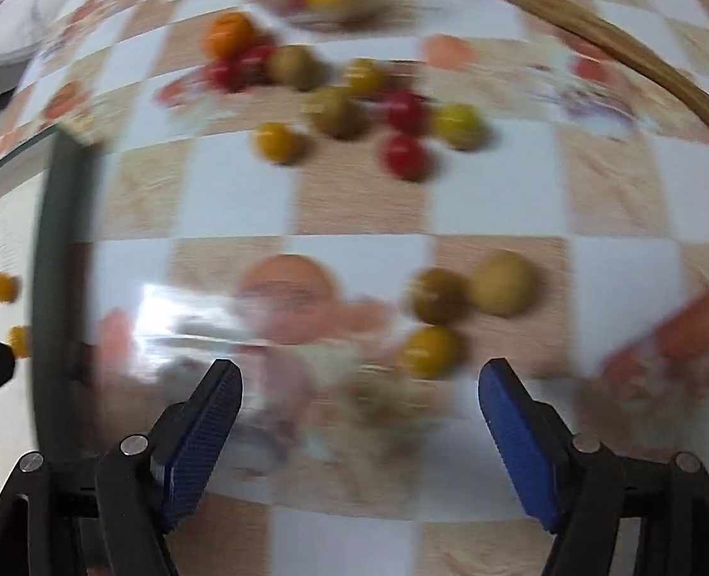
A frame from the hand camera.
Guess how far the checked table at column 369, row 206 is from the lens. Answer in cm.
17.8 centimetres
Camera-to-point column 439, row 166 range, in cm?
17.6 centimetres
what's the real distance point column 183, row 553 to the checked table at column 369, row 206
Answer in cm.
20.6 centimetres
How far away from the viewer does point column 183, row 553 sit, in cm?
15.8 centimetres
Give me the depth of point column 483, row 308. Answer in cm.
15.0 centimetres
